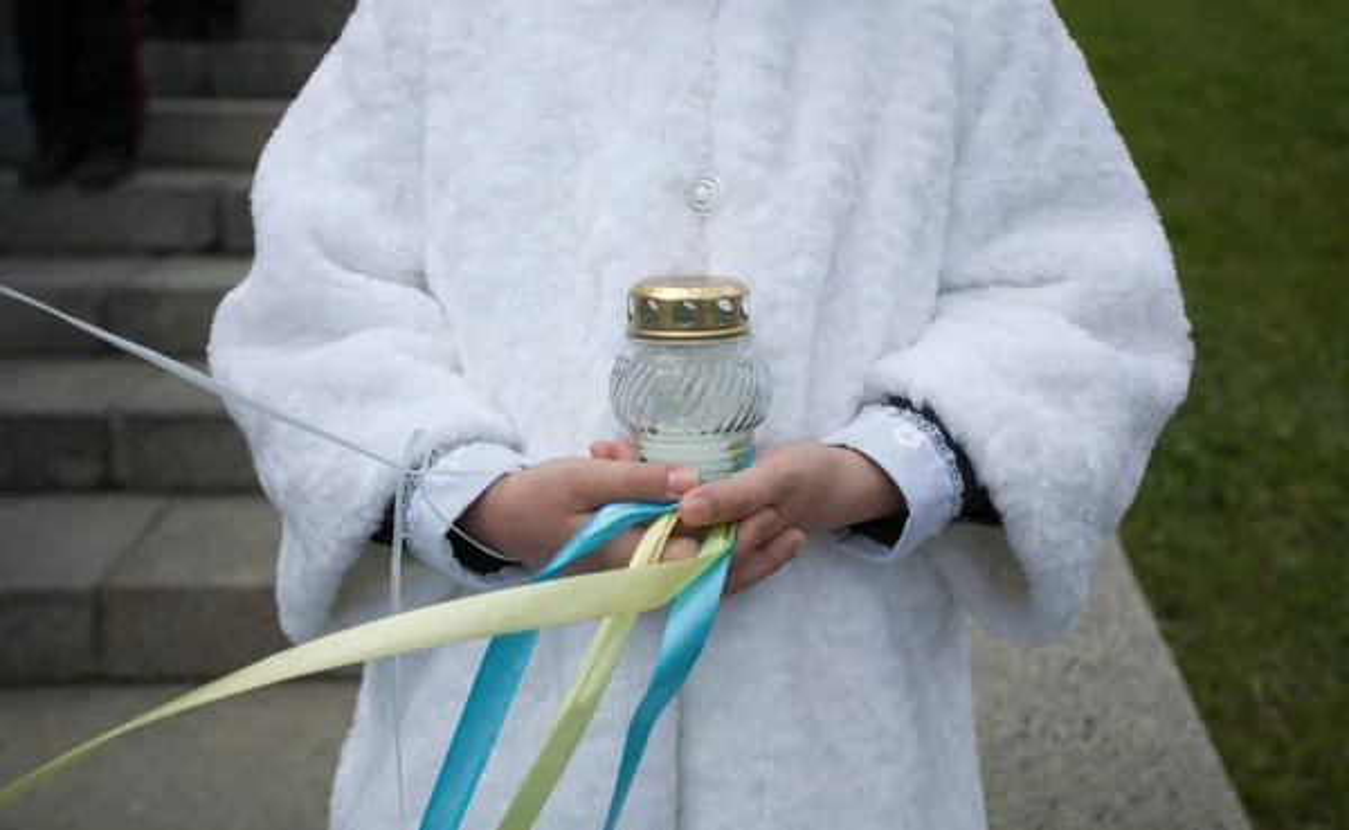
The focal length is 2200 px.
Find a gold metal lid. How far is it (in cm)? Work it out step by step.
Position in the image: (689, 309)
Opposite edges: (628, 309), (747, 307)
Apparent size = √((747 - 628)² + (309 - 307)²) = 119 px
True size ≈ 6.1 cm
Distance from the camera = focal length × true size / apparent size = 2200 × 6.1 / 119 = 112.8 cm
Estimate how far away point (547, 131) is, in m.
1.261
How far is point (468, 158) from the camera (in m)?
1.270
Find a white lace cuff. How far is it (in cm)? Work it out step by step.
Position in the image: (909, 475)
Opposite edges: (893, 408), (916, 547)
Apparent size = √((916 - 893)² + (547 - 408)²) = 141 px
True size ≈ 7.7 cm
Distance from the camera = focal length × true size / apparent size = 2200 × 7.7 / 141 = 120.1 cm
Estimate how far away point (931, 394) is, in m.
1.219
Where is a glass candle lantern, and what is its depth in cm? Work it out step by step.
Position in the image: (691, 374)
Opposite edges: (680, 277), (707, 477)
Apparent size = √((707 - 680)² + (477 - 277)²) = 202 px
True size ≈ 10.5 cm
Distance from the camera = focal length × true size / apparent size = 2200 × 10.5 / 202 = 114.4 cm
